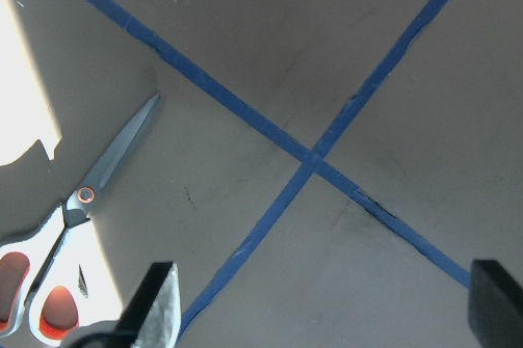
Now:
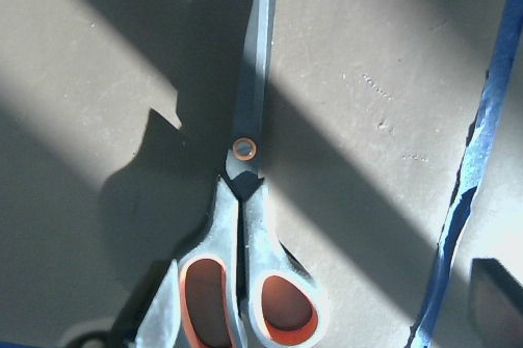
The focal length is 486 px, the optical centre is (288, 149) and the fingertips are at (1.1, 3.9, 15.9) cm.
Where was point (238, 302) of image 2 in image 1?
[28, 293]
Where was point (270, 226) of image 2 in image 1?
[78, 252]
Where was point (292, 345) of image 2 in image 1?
[50, 339]
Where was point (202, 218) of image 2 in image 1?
[34, 224]
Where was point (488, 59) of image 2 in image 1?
[261, 215]
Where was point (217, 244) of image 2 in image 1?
[34, 248]
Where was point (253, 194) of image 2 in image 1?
[77, 226]
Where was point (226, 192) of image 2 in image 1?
[59, 216]
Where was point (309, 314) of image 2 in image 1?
[74, 323]
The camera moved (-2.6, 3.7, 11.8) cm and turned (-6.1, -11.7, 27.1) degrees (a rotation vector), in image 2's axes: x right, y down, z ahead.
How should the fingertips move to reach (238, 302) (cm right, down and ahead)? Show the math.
Match in image 1: (28, 293)
Lens distortion: small, but there's too little parallax to triangulate reliably
Depth by eye ≈ 23.7 cm
Right of the camera = (x − centre x) × depth ÷ focal length = (238 − 288) × 23.7 ÷ 486 = -2.4 cm
Down from the camera = (y − centre y) × depth ÷ focal length = (302 − 149) × 23.7 ÷ 486 = 7.5 cm
From the fingertips = (right, down, depth) − fingertips = (-2.4, 7.5, 23.7) − (1.1, 3.9, 15.9) = (-3.5, 3.6, 7.8) cm
Would closing now pinch that exact spot? no
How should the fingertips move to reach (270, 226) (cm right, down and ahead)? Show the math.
Match in image 1: (78, 252)
Lens distortion: small
Without the rotation = (78, 252) rotated by (6.1, 11.7, -27.1) degrees = (240, 252)
Shift in x = 240 − 270 = -30 px
Pixels from centre = 240 − 288 = -48 px
Depth = (focal length × move right − pixels from centre × move ahead) ÷ shift = (486 × (-2.6) − (-48) × 11.8) ÷ (-30) = (-1263.6 − (-566.4)) ÷ (-30) = -697.2 ÷ (-30) = 23.2 cm
Right of the camera = (x − centre x) × depth ÷ focal length = (270 − 288) × 23.2 ÷ 486 = -0.9 cm
Down from the camera = (y − centre y) × depth ÷ focal length = (226 − 149) × 23.2 ÷ 486 = 3.7 cm
From the fingertips = (right, down, depth) − fingertips = (-0.9, 3.7, 23.2) − (1.1, 3.9, 15.9) = (-2.0, -0.2, 7.3) cm
Would closing now pinch that exact spot? no
